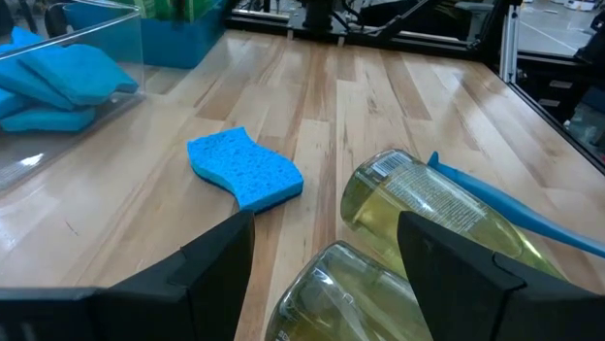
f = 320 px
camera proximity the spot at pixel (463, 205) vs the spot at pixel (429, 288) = the spot at pixel (429, 288)
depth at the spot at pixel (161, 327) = 4.7 cm
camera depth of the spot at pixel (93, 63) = 33.5 cm
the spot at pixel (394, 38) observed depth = 68.3 cm
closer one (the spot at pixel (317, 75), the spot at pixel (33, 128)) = the spot at pixel (33, 128)
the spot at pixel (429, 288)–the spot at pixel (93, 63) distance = 38.8 cm
